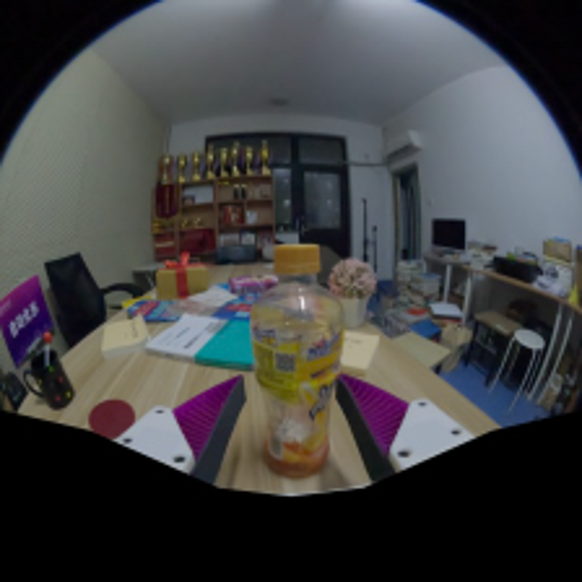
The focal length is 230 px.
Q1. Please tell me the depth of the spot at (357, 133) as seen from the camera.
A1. 10.3ft

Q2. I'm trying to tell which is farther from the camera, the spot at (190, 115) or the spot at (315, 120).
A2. the spot at (315, 120)

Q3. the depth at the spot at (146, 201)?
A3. 8.2ft

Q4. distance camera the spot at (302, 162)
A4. 10.5ft

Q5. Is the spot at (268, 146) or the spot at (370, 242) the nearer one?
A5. the spot at (268, 146)

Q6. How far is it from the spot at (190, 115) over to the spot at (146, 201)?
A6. 5.1ft

